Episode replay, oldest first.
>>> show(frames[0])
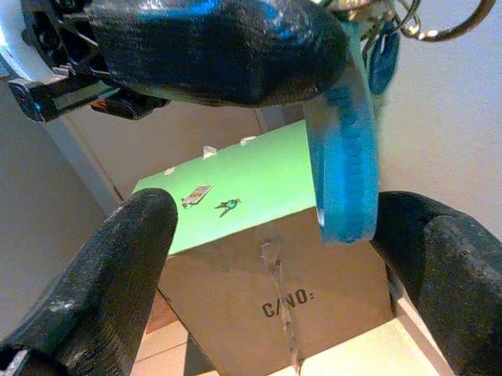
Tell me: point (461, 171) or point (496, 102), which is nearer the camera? Point (496, 102).
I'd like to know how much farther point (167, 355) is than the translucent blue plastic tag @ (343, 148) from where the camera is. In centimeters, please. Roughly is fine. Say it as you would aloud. Ninety-two centimetres.
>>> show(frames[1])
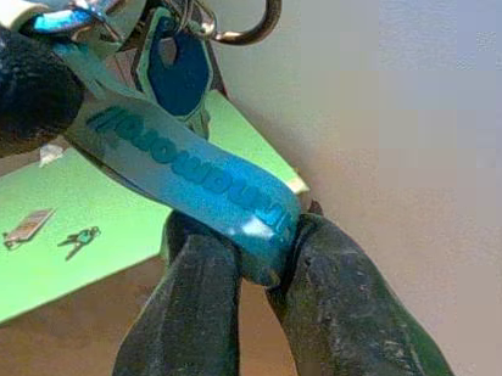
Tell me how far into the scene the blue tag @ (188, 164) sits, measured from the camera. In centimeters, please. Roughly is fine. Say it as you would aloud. Nine centimetres.
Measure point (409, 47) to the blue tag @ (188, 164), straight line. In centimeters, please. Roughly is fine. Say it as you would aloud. Thirty-three centimetres.
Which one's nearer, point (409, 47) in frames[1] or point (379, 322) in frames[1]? Point (379, 322) in frames[1].
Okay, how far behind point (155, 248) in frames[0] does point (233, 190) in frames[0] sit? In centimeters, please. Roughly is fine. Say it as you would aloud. Sixty-four centimetres.
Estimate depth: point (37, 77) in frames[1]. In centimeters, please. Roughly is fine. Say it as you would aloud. Seven centimetres.
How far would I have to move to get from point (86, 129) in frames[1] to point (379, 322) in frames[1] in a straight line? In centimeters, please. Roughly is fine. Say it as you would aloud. Six centimetres.
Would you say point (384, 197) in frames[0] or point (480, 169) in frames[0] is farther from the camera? Point (480, 169) in frames[0].
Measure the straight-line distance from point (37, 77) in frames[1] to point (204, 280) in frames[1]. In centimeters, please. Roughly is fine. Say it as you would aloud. Four centimetres.
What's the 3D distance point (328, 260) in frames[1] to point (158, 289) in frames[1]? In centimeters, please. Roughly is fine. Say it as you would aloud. Three centimetres.
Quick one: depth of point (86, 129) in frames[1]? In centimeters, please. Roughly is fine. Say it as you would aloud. Nine centimetres.
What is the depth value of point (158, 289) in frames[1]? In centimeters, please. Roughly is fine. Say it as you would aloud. Seven centimetres.
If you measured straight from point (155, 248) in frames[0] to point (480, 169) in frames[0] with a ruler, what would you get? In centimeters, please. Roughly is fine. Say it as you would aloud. Forty-two centimetres.
